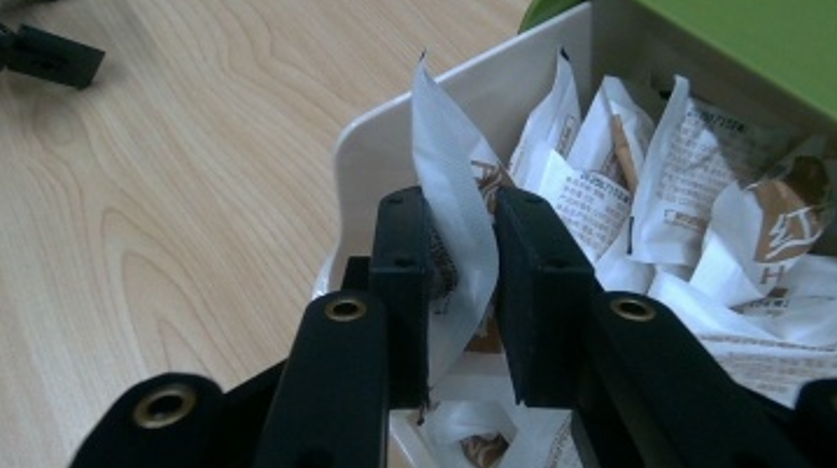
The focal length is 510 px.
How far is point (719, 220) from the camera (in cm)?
13.5
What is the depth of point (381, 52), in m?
0.306
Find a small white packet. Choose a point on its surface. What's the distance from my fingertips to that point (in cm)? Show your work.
Where the fingertips would meet: pixel (449, 248), depth ~ 11.2 cm
Small white packet: pixel (714, 150), depth ~ 14.1 cm
Forward = object depth - fingertip depth = 14.1 - 11.2 = 2.9 cm
Right of the fingertips ~ 7.7 cm
Down from the fingertips ~ -2.5 cm
Straight-line distance = sqrt(forward**2 + right**2 + down**2) = sqrt(2.9**2 + 7.7**2 + (-2.5)**2) = 8.6 cm
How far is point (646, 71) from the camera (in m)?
0.179
